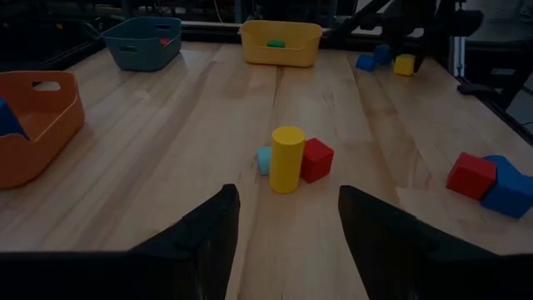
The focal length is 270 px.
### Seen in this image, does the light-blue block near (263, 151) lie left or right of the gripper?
Left.

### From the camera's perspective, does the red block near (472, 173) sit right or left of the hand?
Right.

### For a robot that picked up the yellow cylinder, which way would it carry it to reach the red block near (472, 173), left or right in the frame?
Right.

